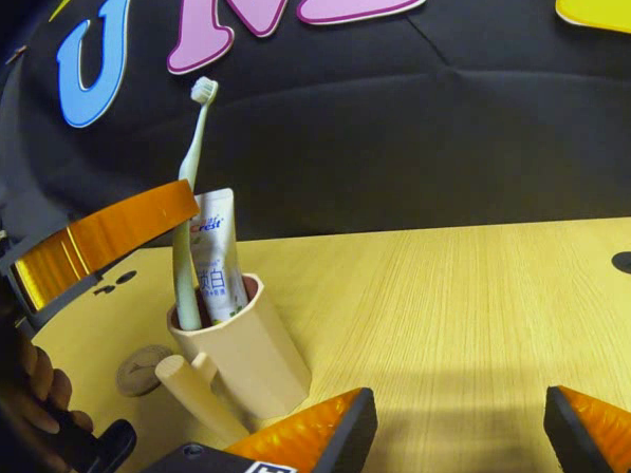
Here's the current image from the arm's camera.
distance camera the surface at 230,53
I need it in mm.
~398mm
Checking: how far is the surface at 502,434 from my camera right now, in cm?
~14.8cm
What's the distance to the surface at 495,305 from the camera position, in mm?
~266mm
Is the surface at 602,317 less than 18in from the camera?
yep
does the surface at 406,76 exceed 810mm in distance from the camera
nope
